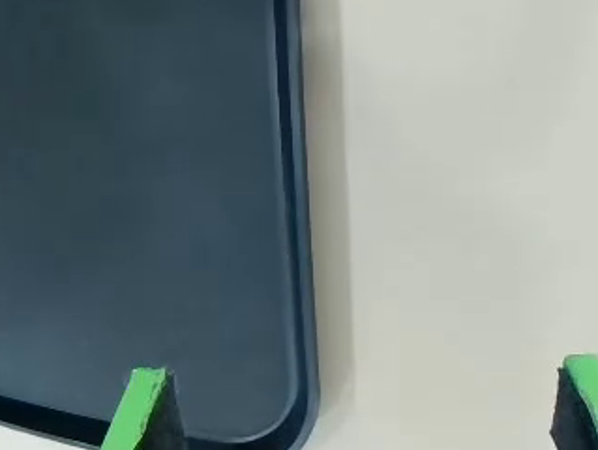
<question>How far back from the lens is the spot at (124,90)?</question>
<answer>Roughly 29.9 cm.</answer>
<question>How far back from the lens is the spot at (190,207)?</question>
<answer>Roughly 30.3 cm.</answer>
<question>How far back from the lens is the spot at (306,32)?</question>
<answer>Roughly 26.7 cm.</answer>
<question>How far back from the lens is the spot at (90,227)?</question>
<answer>Roughly 32.6 cm.</answer>
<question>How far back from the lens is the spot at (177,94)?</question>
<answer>Roughly 29.0 cm.</answer>
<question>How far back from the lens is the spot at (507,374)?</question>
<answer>Roughly 28.0 cm.</answer>
